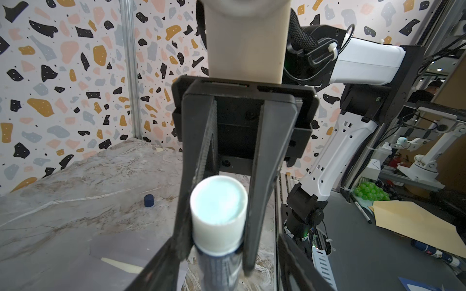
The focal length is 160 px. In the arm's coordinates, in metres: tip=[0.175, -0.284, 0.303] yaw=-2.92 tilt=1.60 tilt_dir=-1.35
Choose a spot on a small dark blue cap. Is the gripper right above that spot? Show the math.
Small dark blue cap: pixel (148, 200)
Spot straight below the gripper: below the image
Offset right in the image ≈ -0.188 m
Offset up in the image ≈ 0.309 m
Image right, in the arm's axes = (cos(yaw), sin(yaw)) = (cos(-2.92), sin(-2.92)) = (-0.976, -0.220)
Image up, in the arm's axes = (-sin(yaw), cos(yaw)) = (0.220, -0.976)
Move = offset right × image right + offset up × image up = -0.188 × (-0.976, -0.220) + 0.309 × (0.220, -0.976) = (0.251, -0.260) m
New position = tip + move = (0.175, -0.284) + (0.251, -0.260) = (0.426, -0.544) m
Distance to move = √(0.251² + (-0.260)²) = 0.361 m
Lined up (within 0.02 m)? 0.361 ≥ 0.02, so no
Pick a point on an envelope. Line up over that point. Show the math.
Envelope: pixel (120, 249)
Spot straight below the gripper: below the image
Offset right in the image ≈ -0.197 m
Offset up in the image ≈ 0.184 m
Image right, in the arm's axes = (cos(yaw), sin(yaw)) = (cos(-2.92), sin(-2.92)) = (-0.976, -0.220)
Image up, in the arm's axes = (-sin(yaw), cos(yaw)) = (0.220, -0.976)
Move = offset right × image right + offset up × image up = -0.197 × (-0.976, -0.220) + 0.184 × (0.220, -0.976) = (0.233, -0.136) m
New position = tip + move = (0.175, -0.284) + (0.233, -0.136) = (0.408, -0.420) m
Distance to move = √(0.233² + (-0.136)²) = 0.270 m
Lined up before moving (within 0.02 m)? 0.270 ≥ 0.02, so no
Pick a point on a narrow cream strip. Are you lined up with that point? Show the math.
Narrow cream strip: pixel (118, 264)
Spot straight below the gripper: below the image
Offset right in the image ≈ -0.186 m
Offset up in the image ≈ 0.155 m
Image right, in the arm's axes = (cos(yaw), sin(yaw)) = (cos(-2.92), sin(-2.92)) = (-0.976, -0.220)
Image up, in the arm's axes = (-sin(yaw), cos(yaw)) = (0.220, -0.976)
Move = offset right × image right + offset up × image up = -0.186 × (-0.976, -0.220) + 0.155 × (0.220, -0.976) = (0.216, -0.110) m
New position = tip + move = (0.175, -0.284) + (0.216, -0.110) = (0.391, -0.394) m
Distance to move = √(0.216² + (-0.110)²) = 0.242 m
Lined up (within 0.02 m)? 0.242 ≥ 0.02, so no
